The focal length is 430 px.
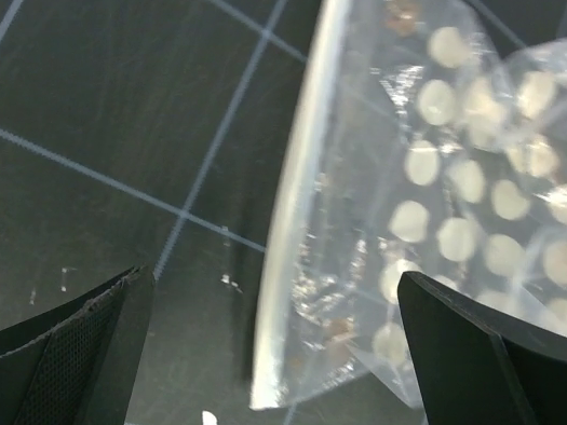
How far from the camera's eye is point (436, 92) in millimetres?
282

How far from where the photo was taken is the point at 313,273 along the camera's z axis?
0.809 feet

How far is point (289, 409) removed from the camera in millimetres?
241

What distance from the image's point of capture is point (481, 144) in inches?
11.64

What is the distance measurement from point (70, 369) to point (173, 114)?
0.490ft

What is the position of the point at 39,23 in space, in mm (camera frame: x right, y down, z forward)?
(-108, -84, 190)

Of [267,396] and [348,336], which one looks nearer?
[267,396]

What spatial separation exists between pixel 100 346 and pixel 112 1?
168 millimetres

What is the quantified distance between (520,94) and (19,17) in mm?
284

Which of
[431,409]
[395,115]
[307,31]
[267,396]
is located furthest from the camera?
[395,115]

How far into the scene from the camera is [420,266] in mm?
279

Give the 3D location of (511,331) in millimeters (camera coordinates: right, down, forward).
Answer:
(48, 25, 87)

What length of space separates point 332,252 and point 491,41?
0.195 meters

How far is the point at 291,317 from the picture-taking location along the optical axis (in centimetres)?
24.1

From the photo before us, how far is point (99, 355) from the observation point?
0.104m

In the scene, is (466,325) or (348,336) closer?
(466,325)

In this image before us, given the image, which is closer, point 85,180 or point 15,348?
point 15,348

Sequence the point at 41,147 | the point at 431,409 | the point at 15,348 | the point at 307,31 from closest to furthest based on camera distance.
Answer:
1. the point at 15,348
2. the point at 431,409
3. the point at 41,147
4. the point at 307,31

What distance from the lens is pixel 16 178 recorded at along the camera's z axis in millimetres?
186

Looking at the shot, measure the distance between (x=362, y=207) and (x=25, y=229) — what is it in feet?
0.587

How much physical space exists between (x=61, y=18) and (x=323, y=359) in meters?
0.222

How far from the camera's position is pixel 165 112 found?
0.212m

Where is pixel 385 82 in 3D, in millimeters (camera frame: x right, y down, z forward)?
(63, -81, 266)
